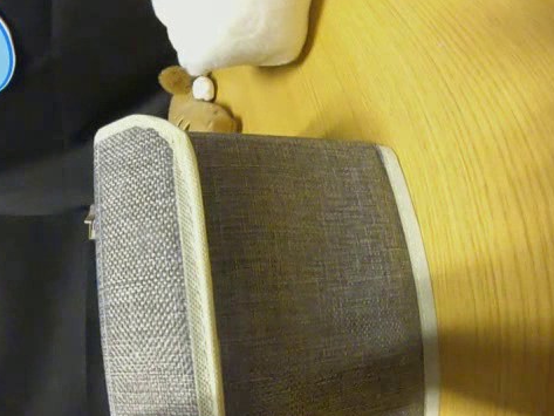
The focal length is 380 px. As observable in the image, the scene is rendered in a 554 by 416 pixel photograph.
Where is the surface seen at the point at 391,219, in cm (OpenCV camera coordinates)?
(6.8, 0.5, 22.0)

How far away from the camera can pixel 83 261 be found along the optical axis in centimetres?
96.9

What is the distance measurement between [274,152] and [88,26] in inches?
20.69

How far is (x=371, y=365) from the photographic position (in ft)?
0.579

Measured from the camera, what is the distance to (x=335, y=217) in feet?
0.648

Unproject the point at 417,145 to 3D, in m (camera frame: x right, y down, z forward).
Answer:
(0.089, -0.047, 0.229)

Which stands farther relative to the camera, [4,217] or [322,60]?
[4,217]

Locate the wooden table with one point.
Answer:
[514,200]

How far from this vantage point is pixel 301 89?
351 mm

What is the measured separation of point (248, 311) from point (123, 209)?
0.070 m

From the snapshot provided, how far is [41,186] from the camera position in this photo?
0.955 metres

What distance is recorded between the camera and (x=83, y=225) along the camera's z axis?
39.74 inches

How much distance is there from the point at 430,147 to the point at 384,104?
53mm

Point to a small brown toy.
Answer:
(184,102)

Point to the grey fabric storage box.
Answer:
(298, 318)

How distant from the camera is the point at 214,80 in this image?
1.963 feet

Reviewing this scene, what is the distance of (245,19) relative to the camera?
265mm

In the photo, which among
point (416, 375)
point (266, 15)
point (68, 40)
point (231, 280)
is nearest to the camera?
point (231, 280)

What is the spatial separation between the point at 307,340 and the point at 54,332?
0.987 meters

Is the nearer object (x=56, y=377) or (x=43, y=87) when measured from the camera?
(x=43, y=87)
